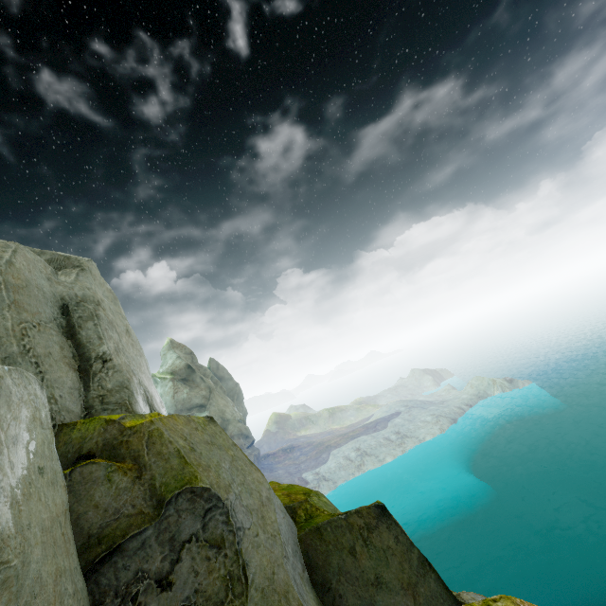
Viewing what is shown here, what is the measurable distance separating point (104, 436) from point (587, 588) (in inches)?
1663

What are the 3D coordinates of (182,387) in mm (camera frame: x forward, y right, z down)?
(55312, -22039, 15470)

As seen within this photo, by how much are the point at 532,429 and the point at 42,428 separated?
67.0m

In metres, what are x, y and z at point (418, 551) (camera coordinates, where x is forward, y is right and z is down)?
(9.81, 3.73, 8.05)

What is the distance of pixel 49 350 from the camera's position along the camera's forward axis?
927 centimetres

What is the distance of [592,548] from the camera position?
29844mm

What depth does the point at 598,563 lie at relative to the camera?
2838cm

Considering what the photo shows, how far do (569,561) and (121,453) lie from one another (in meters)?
43.2

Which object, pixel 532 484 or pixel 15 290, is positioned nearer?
pixel 15 290

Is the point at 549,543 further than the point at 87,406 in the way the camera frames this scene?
Yes

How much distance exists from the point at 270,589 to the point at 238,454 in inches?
139

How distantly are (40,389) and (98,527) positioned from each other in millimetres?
2958

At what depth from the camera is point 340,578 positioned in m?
8.50

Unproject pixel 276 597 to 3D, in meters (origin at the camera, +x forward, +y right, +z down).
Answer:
(6.55, -0.58, 6.36)

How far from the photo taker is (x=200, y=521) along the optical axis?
22.4 feet

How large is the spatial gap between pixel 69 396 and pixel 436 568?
129 feet

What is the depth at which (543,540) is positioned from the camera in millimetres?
31500

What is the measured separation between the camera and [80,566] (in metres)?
5.39

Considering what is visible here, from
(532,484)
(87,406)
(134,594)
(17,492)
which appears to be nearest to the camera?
(17,492)

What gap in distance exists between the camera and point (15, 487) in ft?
12.1

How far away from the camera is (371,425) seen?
190ft

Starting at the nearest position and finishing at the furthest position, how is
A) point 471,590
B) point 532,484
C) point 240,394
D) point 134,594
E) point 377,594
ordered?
point 134,594 < point 377,594 < point 471,590 < point 532,484 < point 240,394

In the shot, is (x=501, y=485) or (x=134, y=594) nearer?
(x=134, y=594)
